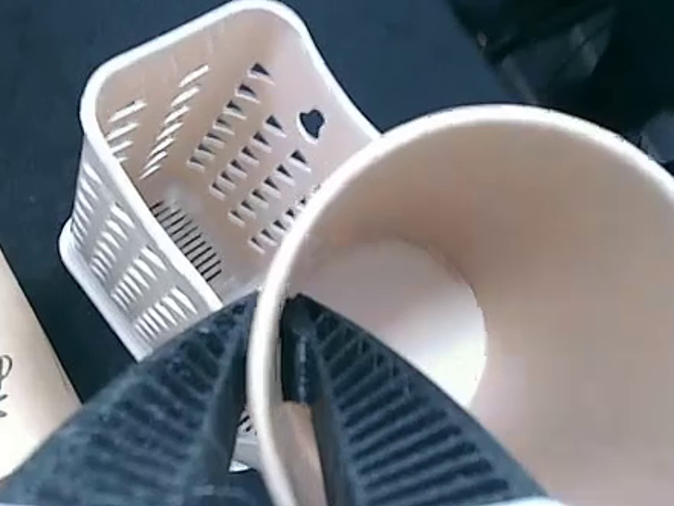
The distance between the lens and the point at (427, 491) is 3 inches.
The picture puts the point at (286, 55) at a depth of 10 inches.
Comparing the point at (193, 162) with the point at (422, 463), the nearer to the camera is the point at (422, 463).
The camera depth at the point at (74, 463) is 3 inches.
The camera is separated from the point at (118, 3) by 14 inches.
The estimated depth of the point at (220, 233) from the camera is 14 inches.
